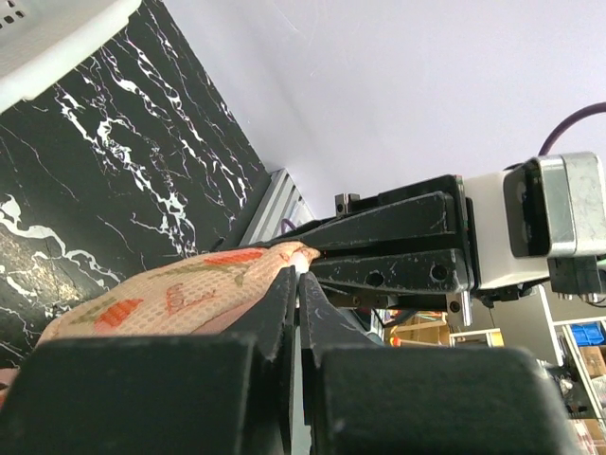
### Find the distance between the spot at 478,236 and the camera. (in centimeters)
19.2 cm

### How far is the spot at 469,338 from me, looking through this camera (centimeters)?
400.0 cm

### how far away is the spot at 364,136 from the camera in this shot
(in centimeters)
68.6 cm

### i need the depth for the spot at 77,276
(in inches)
13.3 in

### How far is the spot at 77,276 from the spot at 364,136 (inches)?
20.5 in

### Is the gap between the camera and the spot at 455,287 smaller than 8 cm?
no

